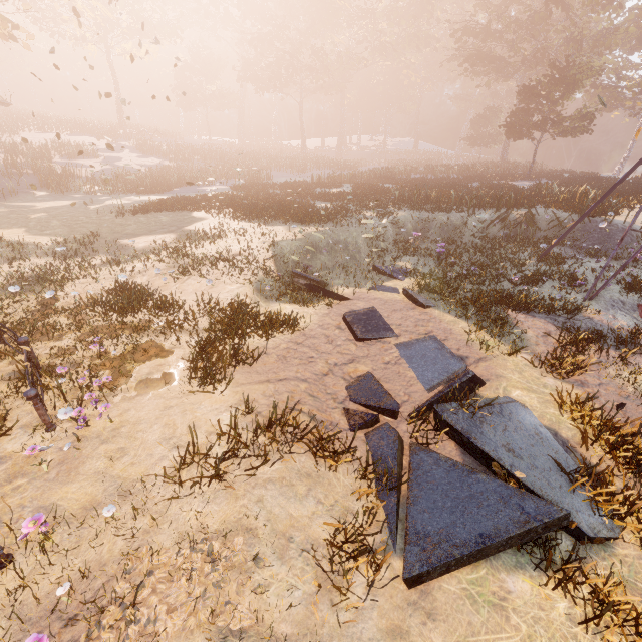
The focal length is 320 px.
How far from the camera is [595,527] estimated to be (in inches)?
149

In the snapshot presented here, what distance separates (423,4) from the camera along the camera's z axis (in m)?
45.8

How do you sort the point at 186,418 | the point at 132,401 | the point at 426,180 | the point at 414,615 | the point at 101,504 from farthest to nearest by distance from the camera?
the point at 426,180 → the point at 132,401 → the point at 186,418 → the point at 101,504 → the point at 414,615

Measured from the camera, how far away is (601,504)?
401cm

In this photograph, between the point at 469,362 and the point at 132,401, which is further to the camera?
the point at 469,362

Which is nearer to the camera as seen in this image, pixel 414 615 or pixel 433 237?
pixel 414 615

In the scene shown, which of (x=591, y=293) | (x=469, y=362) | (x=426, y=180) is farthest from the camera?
(x=426, y=180)

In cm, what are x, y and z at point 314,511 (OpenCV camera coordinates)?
(-8, 236, 398)

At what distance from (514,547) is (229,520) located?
3309mm

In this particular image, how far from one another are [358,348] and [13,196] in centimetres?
2724

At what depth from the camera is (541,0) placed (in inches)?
1757

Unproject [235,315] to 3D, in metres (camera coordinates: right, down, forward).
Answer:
(-2.16, -0.14, 8.09)

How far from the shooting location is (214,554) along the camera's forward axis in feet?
10.9

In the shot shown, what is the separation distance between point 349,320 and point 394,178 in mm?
26424

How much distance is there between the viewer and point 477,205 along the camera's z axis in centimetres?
1753

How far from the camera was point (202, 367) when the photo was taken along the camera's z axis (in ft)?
20.7

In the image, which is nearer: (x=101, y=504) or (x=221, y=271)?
(x=101, y=504)

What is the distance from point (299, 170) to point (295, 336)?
129ft

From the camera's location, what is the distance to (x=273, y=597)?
3199mm

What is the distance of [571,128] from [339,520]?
119ft

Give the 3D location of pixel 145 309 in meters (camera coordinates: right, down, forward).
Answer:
(-4.50, -0.30, 8.26)

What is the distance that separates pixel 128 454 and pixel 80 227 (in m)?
15.1

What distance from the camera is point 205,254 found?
11.2m
